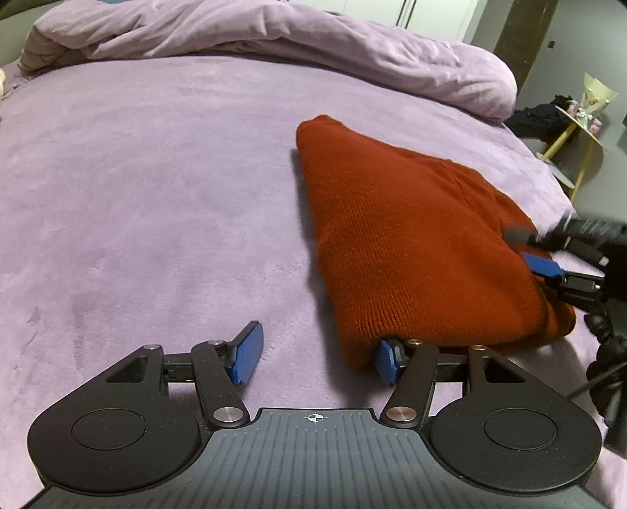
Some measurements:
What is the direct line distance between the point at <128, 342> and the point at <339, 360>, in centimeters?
~12.4 cm
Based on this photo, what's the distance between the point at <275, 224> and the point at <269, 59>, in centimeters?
~59.6 cm
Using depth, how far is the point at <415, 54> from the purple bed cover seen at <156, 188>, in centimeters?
~74.1 cm
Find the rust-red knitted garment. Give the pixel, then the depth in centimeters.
<415, 243>, 15.8 cm
